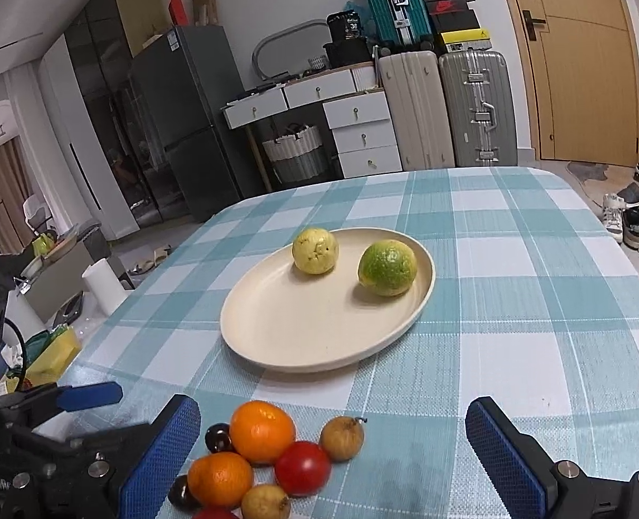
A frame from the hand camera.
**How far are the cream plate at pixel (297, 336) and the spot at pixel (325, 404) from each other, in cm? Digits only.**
7.5

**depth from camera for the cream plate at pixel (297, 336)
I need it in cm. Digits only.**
26.9

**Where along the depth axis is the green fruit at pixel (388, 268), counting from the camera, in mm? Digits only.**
255

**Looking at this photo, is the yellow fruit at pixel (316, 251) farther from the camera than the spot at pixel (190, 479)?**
Yep.

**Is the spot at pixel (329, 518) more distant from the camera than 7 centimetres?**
Yep.

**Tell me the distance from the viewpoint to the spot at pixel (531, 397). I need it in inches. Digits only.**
6.2

